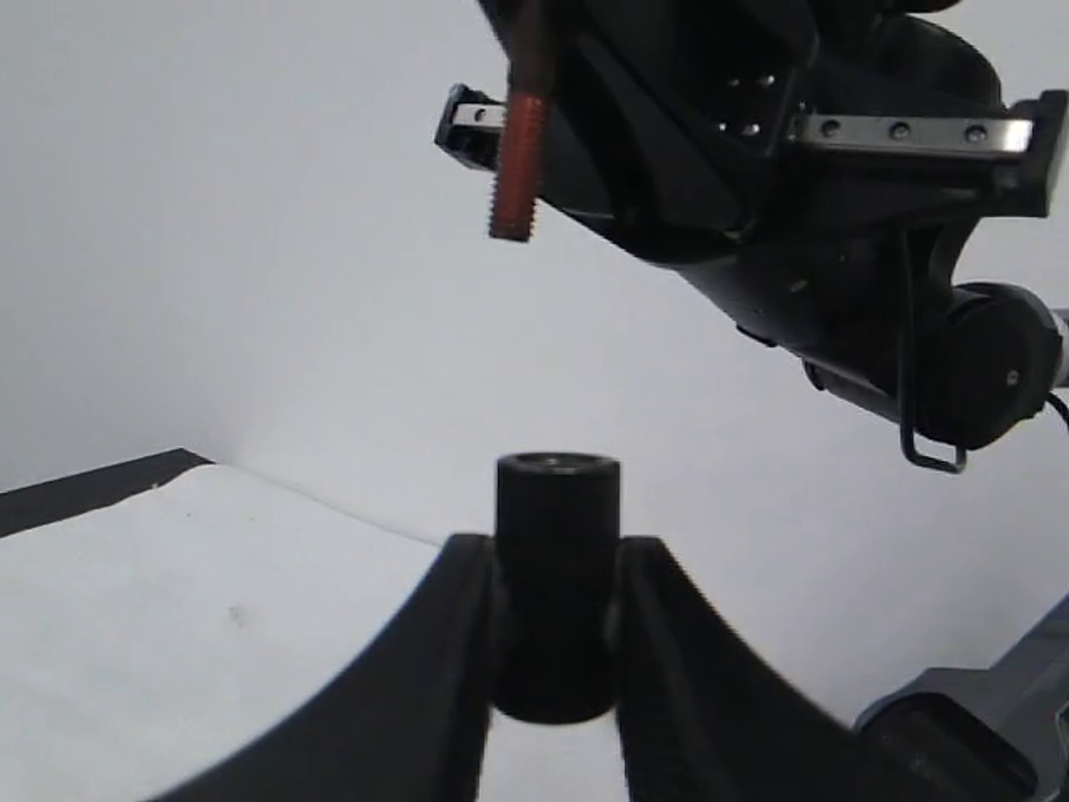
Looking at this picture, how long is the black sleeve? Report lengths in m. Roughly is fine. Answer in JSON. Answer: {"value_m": 0.03}
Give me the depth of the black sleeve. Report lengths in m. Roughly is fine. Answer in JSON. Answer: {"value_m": 0.11}
